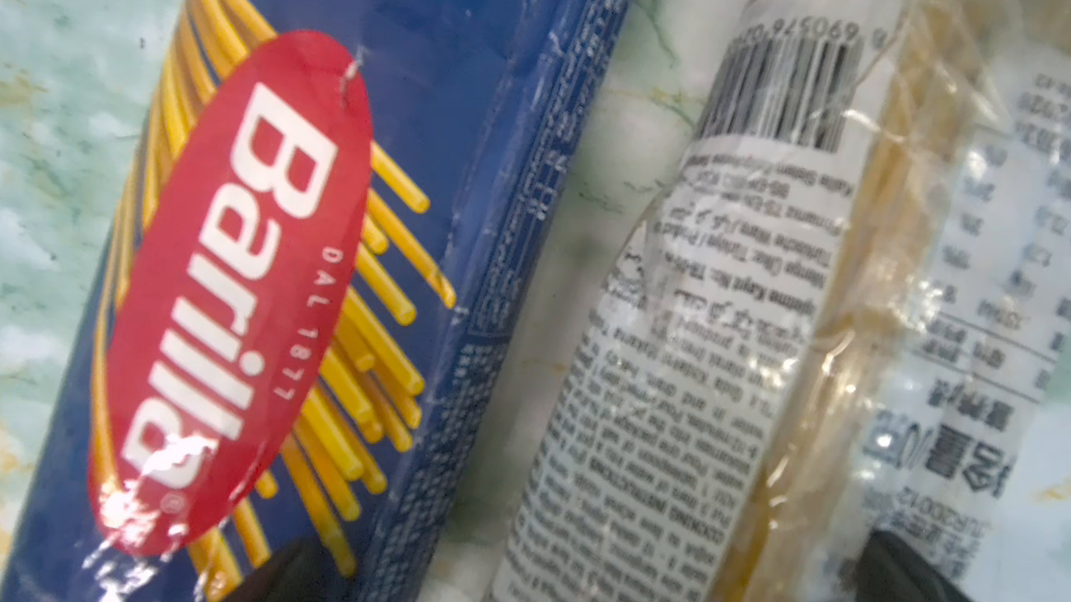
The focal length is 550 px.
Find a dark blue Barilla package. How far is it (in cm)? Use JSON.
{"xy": [300, 241], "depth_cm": 9.0}
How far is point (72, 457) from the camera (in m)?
0.091
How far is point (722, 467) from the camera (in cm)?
8.8
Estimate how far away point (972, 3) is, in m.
0.088
